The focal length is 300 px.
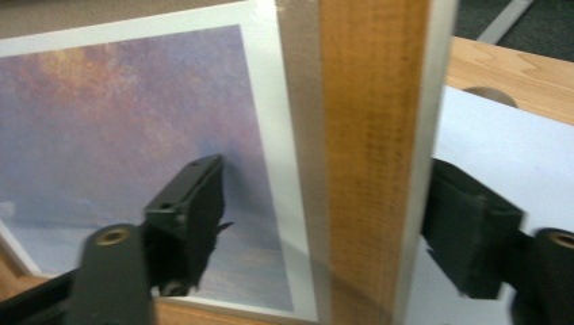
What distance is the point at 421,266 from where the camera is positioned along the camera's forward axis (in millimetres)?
170

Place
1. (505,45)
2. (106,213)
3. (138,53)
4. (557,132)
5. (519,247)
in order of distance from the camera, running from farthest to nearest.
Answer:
(505,45), (557,132), (106,213), (138,53), (519,247)

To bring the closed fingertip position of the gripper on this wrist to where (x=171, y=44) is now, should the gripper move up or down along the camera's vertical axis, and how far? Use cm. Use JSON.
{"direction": "up", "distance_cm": 4.0}

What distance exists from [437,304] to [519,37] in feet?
4.691

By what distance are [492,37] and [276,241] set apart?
144.5 cm

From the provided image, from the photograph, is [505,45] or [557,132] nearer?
[557,132]

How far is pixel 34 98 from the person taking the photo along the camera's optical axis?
10.5cm

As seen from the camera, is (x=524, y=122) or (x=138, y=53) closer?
(x=138, y=53)

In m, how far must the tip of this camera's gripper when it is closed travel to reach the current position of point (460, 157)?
0.148

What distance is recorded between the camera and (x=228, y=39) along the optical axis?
7.8 cm

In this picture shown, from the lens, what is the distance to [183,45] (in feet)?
0.267

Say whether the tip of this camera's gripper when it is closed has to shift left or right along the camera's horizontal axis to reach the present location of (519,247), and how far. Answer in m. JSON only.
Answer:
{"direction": "right", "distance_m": 0.043}

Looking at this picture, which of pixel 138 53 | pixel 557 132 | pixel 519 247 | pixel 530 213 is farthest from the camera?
pixel 557 132

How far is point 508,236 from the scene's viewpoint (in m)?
0.065

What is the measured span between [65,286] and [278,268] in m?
0.068

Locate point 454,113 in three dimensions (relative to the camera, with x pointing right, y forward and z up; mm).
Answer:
(132, 230, 39)

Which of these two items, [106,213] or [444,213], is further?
[106,213]

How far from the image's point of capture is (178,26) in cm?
7.9

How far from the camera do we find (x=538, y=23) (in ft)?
3.903

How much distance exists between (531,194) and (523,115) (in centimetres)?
6.8

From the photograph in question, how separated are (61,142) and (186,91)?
0.067m

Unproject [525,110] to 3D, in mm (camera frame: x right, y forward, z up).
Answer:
(197, 240, 43)

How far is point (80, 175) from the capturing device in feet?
0.410

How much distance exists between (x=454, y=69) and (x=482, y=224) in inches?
10.63

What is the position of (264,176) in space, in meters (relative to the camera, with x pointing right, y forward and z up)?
(-0.007, 0.093, -0.005)

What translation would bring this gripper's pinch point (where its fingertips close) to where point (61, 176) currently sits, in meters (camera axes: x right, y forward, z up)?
(-0.108, 0.017, 0.000)

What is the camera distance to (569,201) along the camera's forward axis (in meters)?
0.175
